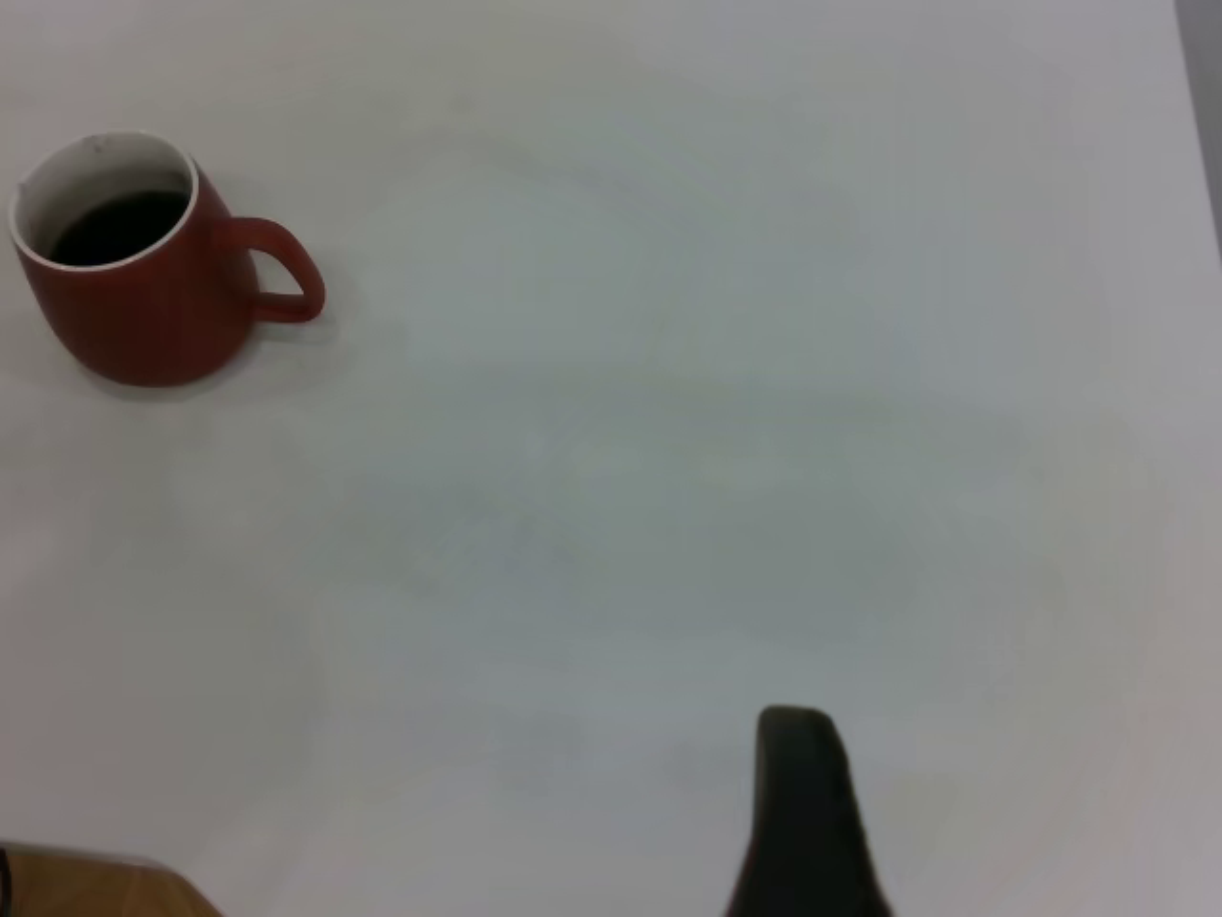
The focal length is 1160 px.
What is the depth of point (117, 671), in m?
0.493
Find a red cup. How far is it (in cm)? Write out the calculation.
Pixel: (144, 316)
Endpoints: (42, 313), (228, 211)
Size in the image = √((228 − 42)² + (313 − 211)²) = 212 px
Actual size ≈ 9.2 cm
Depth = focal length × actual size / size in the image = 1160 × 9.2 / 212 = 50.3 cm
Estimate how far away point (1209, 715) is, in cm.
49.6
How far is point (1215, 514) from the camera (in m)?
0.541
